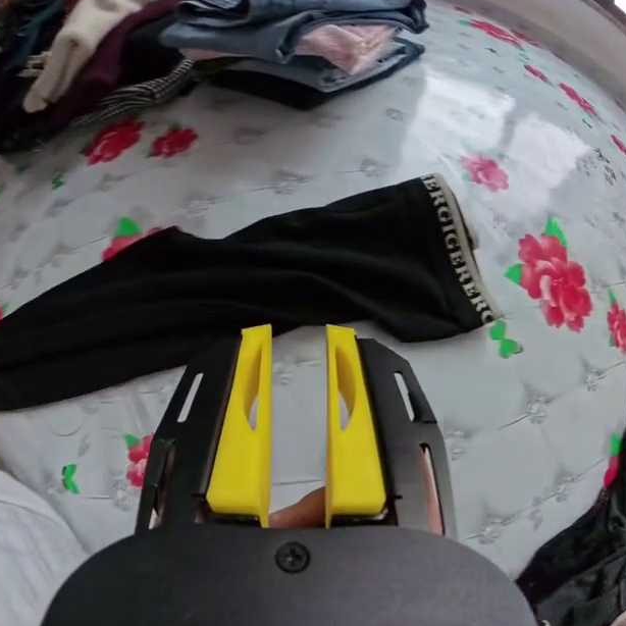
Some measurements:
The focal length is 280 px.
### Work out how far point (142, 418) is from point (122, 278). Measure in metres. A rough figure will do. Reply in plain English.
The distance from point (142, 418) to point (122, 278) is 0.17 m.

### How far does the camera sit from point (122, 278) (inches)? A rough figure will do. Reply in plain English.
The camera sees point (122, 278) at a depth of 11 in.

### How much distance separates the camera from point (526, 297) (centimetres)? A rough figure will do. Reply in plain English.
Relative to the camera, point (526, 297) sits at a depth of 29 cm.

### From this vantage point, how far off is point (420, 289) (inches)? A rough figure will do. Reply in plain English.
Point (420, 289) sits 11 in from the camera.

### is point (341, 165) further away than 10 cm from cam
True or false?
true

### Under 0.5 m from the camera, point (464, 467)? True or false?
true

